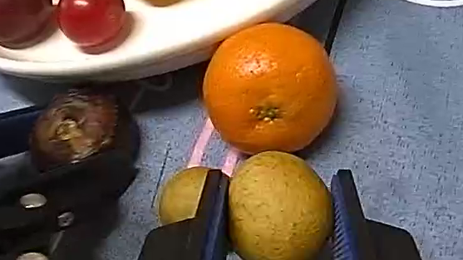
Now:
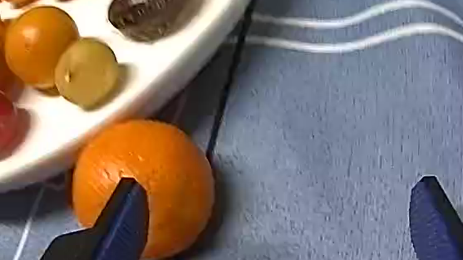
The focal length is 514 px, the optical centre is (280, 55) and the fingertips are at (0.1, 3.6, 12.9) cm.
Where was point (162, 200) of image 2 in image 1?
[302, 94]
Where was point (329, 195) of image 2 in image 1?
[431, 118]
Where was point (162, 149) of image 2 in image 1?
[302, 51]
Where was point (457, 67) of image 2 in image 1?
out of view
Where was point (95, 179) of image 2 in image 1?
[240, 66]
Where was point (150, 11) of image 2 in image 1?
out of view
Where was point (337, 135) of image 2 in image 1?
[436, 71]
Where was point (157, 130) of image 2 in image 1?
[300, 33]
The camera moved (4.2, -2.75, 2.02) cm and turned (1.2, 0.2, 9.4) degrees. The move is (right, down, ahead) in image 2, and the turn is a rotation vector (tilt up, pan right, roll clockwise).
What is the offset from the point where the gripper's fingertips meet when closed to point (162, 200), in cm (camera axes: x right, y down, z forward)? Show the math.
Same point in image 1: (302, 94)
Lens distortion: small
With the camera's turn undone = (302, 94) rotated by (-1.2, -0.2, -9.4) degrees = (307, 101)
Parallax in x = 307 − 162 = 145 px
Pixels from centre = 307 − 280 = 27 px
Depth = (focal length × move right − pixels from centre × move ahead) / parallax = (514 × 4.2 − 27 × 2.02) / 145 = (2158.8 − 54.54) / 145 = 2104.26 / 145 = 14.5 cm
Right of the camera ≈ -3.5 cm
Down from the camera ≈ 4.3 cm
From the fingertips = (right, down, depth) − fingertips = (-3.5, 4.3, 14.5) − (0.1, 3.6, 12.9) = (-3.6, 0.7, 1.6) cm
If I closed now, would that point be between the fingertips? maybe
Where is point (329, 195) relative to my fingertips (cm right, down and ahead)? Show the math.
Same point in image 1: (431, 118)
Lens distortion: small
With the camera's turn undone = (431, 118) rotated by (-1.2, -0.2, -9.4) degrees = (439, 103)
Parallax in x = 439 − 329 = 110 px
Pixels from centre = 439 − 280 = 159 px
Depth = (focal length × move right − pixels from centre × move ahead) / parallax = (514 × 4.2 − 159 × 2.02) / 110 = (2158.8 − 321.18) / 110 = 1837.62 / 110 = 16.7 cm
Right of the camera ≈ 1.6 cm
Down from the camera ≈ 4.7 cm
From the fingertips = (right, down, depth) − fingertips = (1.6, 4.7, 16.7) − (0.1, 3.6, 12.9) = (1.5, 1.1, 3.8) cm
If I closed now, would that point be between the fingertips? no
